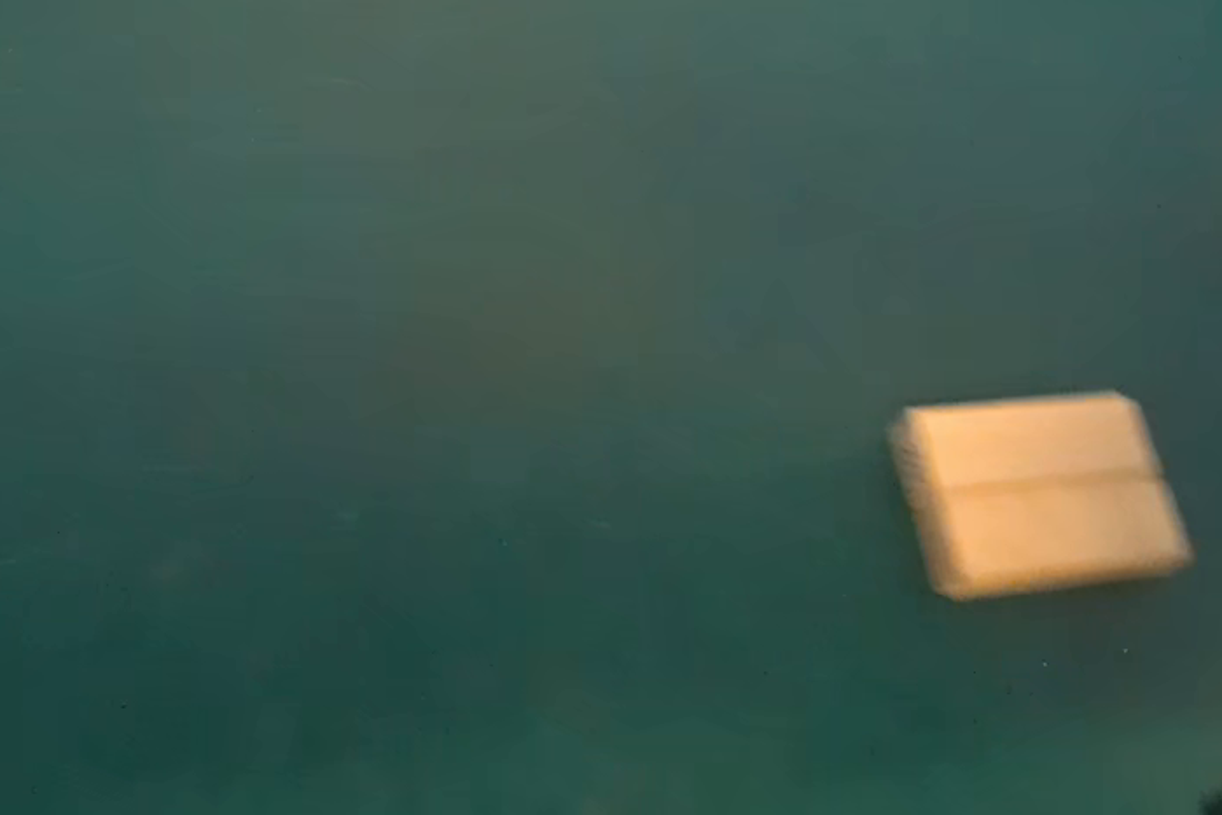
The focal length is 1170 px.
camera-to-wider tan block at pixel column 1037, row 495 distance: 343 millimeters.
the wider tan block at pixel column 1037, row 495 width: 53 millimeters.
